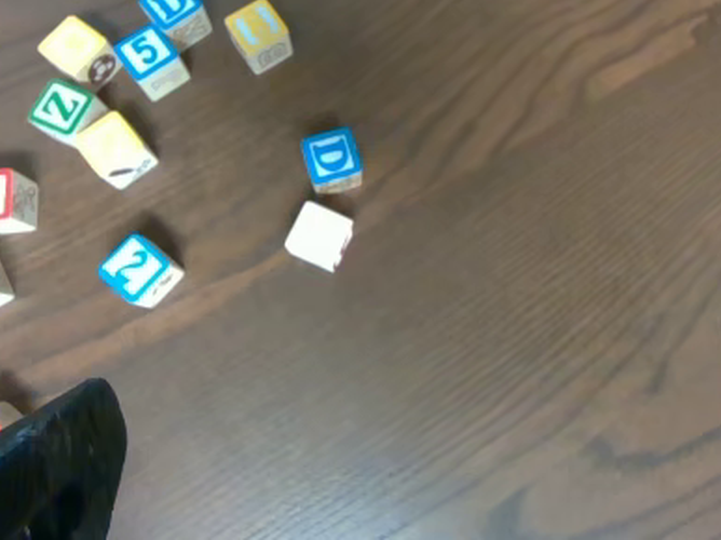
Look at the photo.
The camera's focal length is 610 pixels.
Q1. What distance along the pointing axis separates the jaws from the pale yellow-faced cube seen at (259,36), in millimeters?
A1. 327 mm

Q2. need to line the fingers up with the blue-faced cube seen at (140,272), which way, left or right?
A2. Left

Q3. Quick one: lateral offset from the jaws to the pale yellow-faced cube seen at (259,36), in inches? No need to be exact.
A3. Left by 4 in

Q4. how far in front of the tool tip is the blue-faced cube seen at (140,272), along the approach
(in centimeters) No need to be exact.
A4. 22 cm

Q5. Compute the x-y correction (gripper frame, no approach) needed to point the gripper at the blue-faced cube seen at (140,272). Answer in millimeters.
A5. Left by 157 mm, down by 108 mm

